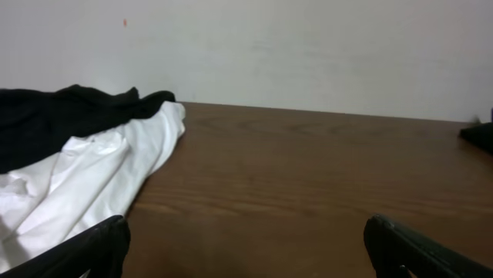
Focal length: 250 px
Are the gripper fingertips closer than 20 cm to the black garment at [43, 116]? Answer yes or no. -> no
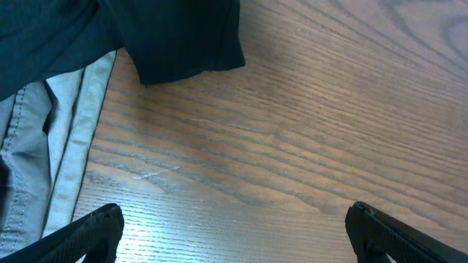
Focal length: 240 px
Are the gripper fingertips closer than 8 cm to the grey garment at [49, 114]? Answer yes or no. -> no
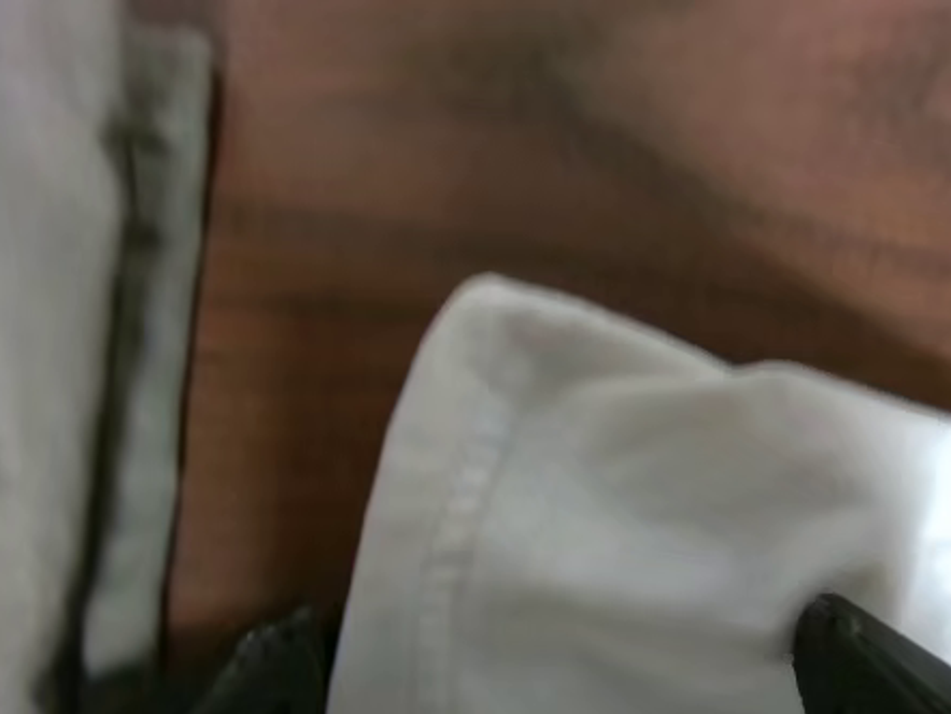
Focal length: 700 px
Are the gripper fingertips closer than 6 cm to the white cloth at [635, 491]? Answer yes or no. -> yes
